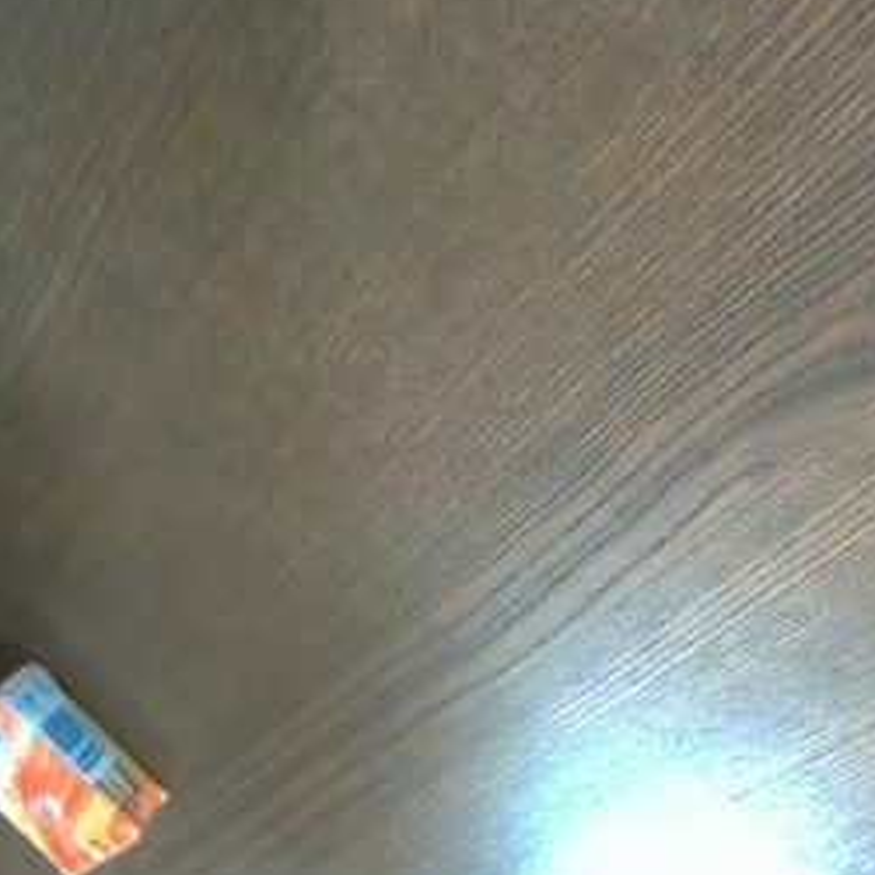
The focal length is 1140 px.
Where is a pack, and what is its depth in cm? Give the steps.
Position in the image: (57, 768)
Opposite edges: (10, 820), (101, 729)
Size in pixels = √((101 − 10)² + (820 − 729)²) = 129 px
Real size ≈ 4.8 cm
Distance from the camera = focal length × real size ÷ size in pixels = 1140 × 4.8 ÷ 129 = 42.4 cm
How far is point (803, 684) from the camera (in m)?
0.301
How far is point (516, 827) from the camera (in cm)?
36.6
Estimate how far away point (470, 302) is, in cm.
29.2
